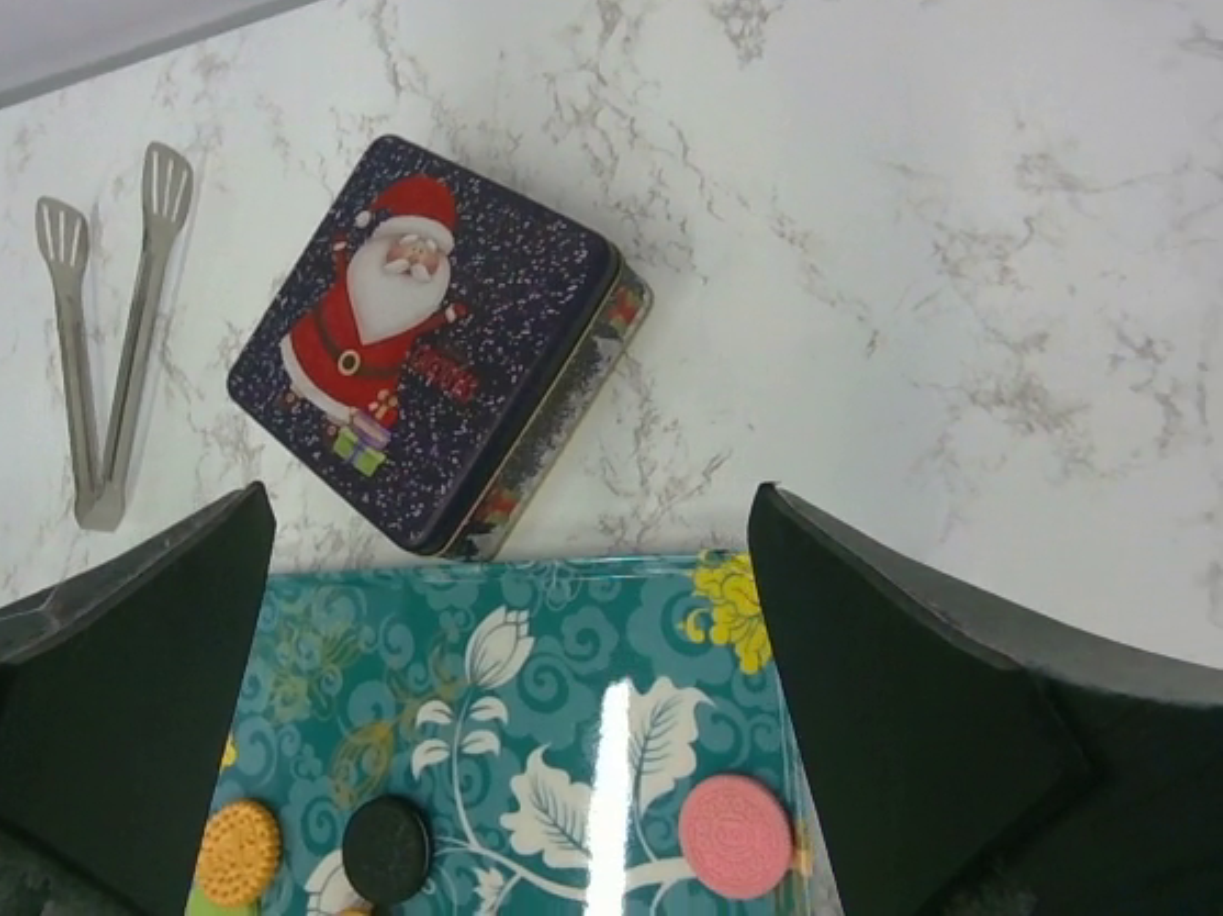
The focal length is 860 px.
Would the Santa tin make it through a 7 cm-wide passage? Answer yes or no. Answer: No.
Could you estimate how far the Santa lid at [416, 207] is from the camera, in centimeters? Roughly is fine. Reply in plain English. Answer: Depth: 44 cm.
Distance, the Santa tin at [440, 339] to the orange cookie at [240, 855], in centimeters? Roughly is fine. Reply in plain English. Answer: ~28 cm
